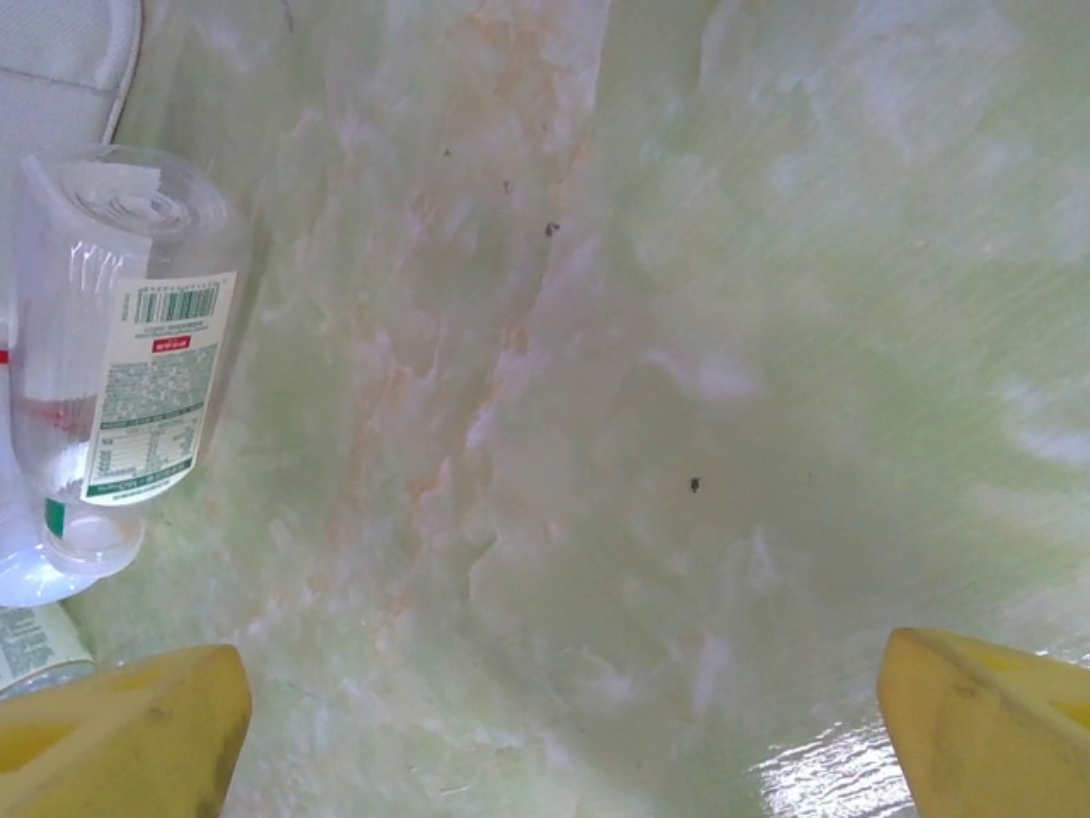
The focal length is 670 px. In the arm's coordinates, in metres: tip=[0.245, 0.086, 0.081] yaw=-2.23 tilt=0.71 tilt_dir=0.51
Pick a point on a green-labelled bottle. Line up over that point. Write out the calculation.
Green-labelled bottle: pixel (128, 341)
Going straight down, the gripper lands at: (756, 526)
Gap right in the image: about -0.186 m
Gap up in the image: about 0.041 m
Image right, in the arm's axes = (cos(yaw), sin(yaw)) = (cos(-2.23), sin(-2.23)) = (-0.612, -0.790)
Image up, in the arm's axes = (-sin(yaw), cos(yaw)) = (0.790, -0.612)
Move = gap right * image right + gap up * image up = -0.186 * (-0.612, -0.790) + 0.041 * (0.790, -0.612) = (0.146, 0.122) m
Goal = tip + move = (0.245, 0.086) + (0.146, 0.122) = (0.391, 0.208) m
Distance to move = sqrt(0.146^2 + 0.122^2) = 0.190 m
Lined up to begin with (within 0.02 m)? 0.190 >= 0.02, so no
